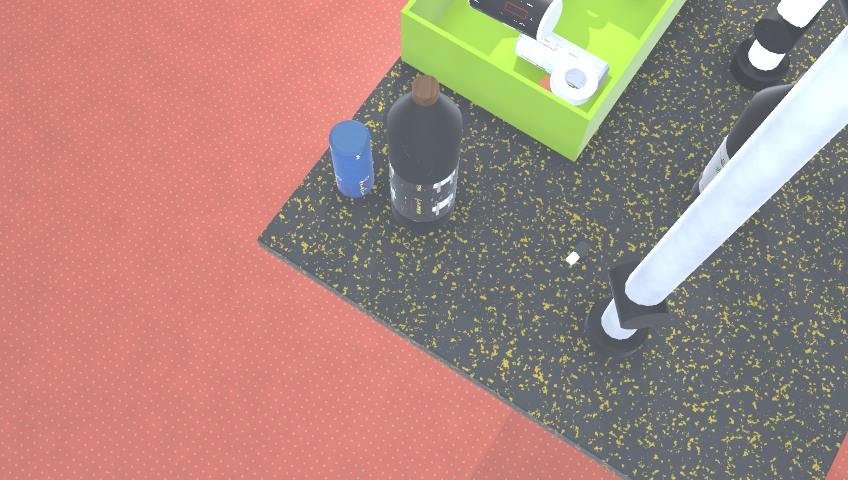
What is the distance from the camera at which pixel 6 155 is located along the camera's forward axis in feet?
6.975

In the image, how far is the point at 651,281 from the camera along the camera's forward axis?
974 mm

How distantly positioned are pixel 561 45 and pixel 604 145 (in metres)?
0.156

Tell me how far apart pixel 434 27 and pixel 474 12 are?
6.80 inches

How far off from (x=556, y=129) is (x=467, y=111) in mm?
144

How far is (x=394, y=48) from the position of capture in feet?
7.373

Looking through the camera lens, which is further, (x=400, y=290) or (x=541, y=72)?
(x=541, y=72)

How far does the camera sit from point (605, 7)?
4.550 ft

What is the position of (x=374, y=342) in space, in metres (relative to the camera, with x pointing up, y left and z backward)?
(-0.223, 0.108, -1.967)

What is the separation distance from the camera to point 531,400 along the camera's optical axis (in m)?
1.163

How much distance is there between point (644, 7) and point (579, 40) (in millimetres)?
120

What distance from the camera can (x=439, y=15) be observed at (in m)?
1.364

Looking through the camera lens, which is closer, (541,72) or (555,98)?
(555,98)

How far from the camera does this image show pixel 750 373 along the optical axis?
1.180 meters

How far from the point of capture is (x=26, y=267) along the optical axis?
6.637ft

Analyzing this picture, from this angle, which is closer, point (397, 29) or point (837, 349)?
point (837, 349)

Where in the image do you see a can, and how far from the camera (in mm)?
(352,158), 1151 mm

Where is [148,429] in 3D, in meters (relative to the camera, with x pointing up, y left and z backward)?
(-0.397, 0.577, -1.893)
